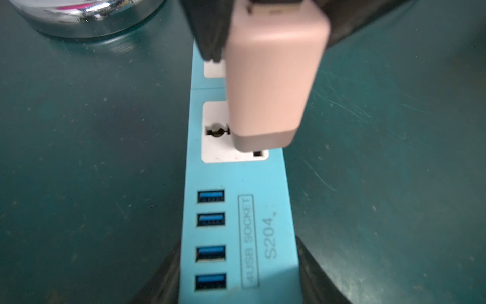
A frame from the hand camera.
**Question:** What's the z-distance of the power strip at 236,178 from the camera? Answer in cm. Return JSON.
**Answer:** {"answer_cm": 8.0}

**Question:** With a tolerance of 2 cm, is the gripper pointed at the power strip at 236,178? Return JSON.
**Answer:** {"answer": false}

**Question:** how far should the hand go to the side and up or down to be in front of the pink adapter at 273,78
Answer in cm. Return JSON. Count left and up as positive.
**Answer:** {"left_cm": -0.9, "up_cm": 8.3}

